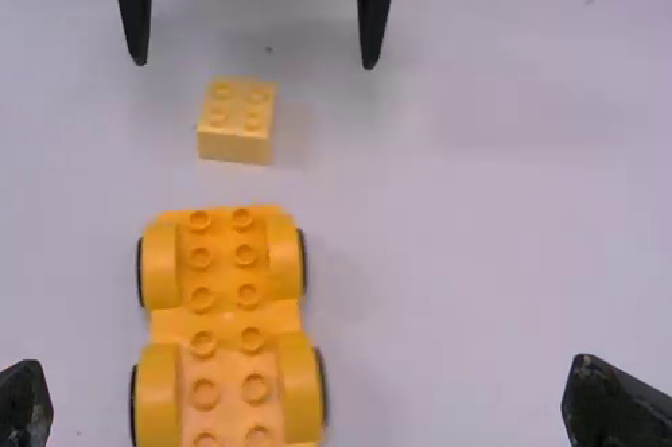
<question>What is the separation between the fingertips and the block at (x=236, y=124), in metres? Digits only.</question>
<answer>0.157</answer>
